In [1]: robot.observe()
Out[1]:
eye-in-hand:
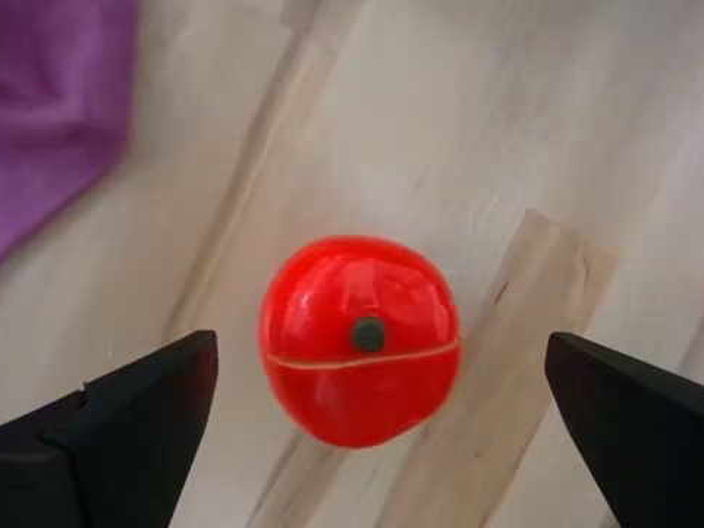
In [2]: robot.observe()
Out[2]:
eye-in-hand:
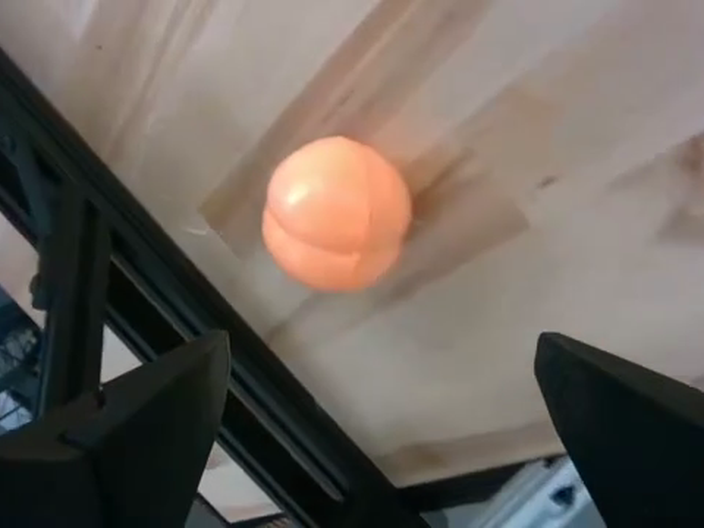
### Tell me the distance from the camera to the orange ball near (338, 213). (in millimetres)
166 mm

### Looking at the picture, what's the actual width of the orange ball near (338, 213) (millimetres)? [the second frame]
53 mm

